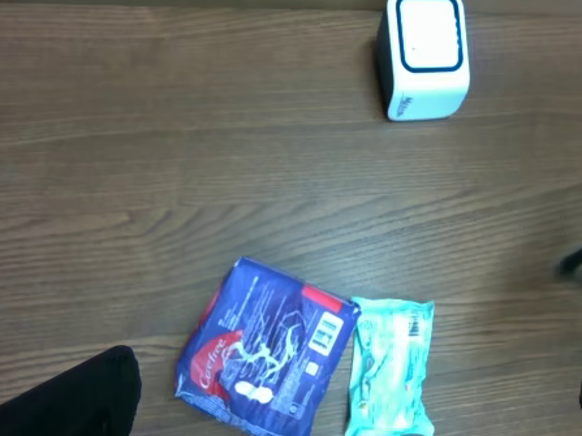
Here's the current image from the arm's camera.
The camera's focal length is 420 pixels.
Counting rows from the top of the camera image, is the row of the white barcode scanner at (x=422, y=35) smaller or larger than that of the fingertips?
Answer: The row number is smaller for the white barcode scanner at (x=422, y=35).
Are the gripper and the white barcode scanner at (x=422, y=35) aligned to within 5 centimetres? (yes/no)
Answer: no
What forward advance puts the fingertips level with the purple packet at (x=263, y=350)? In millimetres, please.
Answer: About 190 millimetres along the axis.
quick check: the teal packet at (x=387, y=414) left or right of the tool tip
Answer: right
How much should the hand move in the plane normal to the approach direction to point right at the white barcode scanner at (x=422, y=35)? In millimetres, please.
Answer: The in-plane displacement from the gripper axis to the white barcode scanner at (x=422, y=35) amounts to 73 millimetres to the right and 52 millimetres up.
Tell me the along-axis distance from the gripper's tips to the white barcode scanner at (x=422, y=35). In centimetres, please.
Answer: Roughly 42 centimetres ahead of the tips.
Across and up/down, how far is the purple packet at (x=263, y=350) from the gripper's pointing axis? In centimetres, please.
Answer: The sideways and vertical offset from the gripper's axis to the purple packet at (x=263, y=350) is 7 centimetres to the left and 17 centimetres down.
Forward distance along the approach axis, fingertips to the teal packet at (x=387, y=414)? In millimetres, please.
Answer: 192 millimetres.
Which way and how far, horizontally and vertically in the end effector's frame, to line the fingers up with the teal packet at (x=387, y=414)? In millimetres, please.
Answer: The sideways and vertical offset from the gripper's axis to the teal packet at (x=387, y=414) is 30 millimetres to the right and 249 millimetres down.
